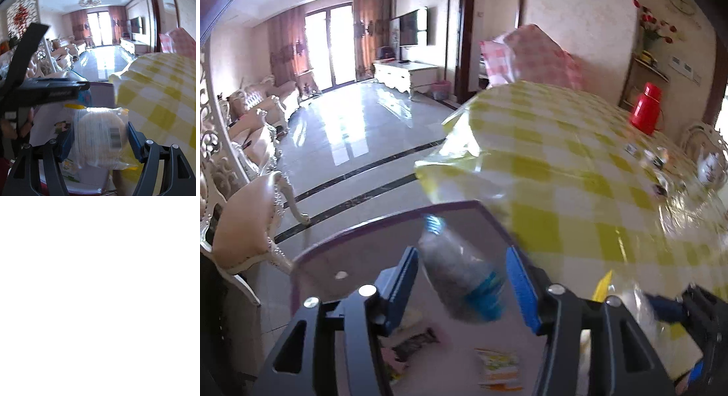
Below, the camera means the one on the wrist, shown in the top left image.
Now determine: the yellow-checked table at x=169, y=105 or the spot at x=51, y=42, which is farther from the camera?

the spot at x=51, y=42

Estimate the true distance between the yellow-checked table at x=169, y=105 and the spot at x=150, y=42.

approx. 3.05 m

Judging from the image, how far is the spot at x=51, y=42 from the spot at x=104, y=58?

approx. 1.89 m

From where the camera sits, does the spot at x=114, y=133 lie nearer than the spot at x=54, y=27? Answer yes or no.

yes

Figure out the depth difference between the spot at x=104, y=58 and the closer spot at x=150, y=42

approx. 0.77 m

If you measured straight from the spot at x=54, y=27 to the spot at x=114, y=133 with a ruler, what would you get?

approx. 4.47 m

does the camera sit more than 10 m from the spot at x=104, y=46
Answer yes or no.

no

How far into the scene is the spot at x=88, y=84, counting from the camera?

approx. 0.19 m

